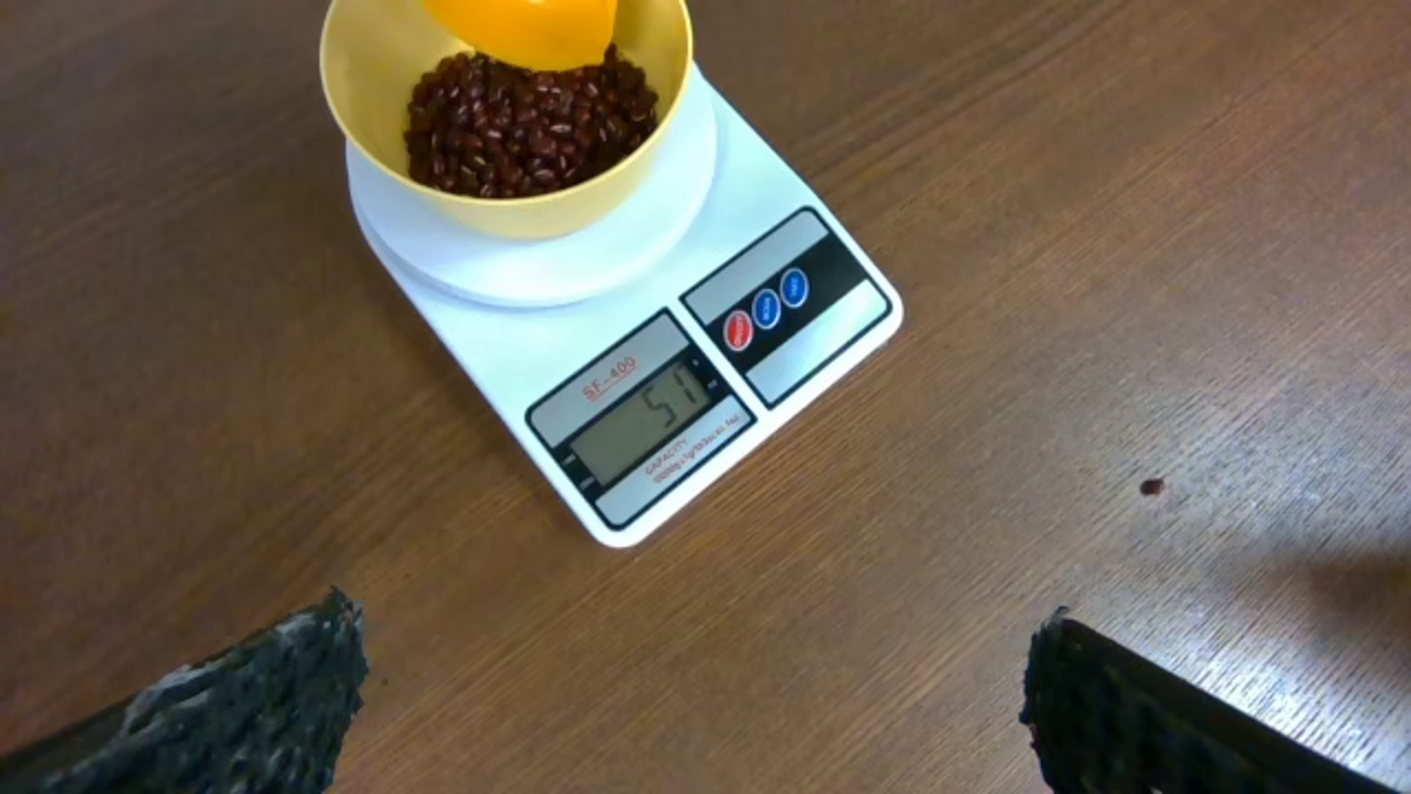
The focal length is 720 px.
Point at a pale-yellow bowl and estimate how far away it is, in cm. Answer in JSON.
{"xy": [384, 45], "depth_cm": 25.1}
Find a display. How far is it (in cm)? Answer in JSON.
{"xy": [669, 400], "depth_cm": 27.0}
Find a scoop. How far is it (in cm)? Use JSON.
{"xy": [545, 34], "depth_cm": 23.1}
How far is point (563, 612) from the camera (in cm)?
26.4
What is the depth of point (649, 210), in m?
0.270
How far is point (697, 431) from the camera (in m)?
0.267
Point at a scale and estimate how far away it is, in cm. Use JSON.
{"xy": [649, 334], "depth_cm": 27.2}
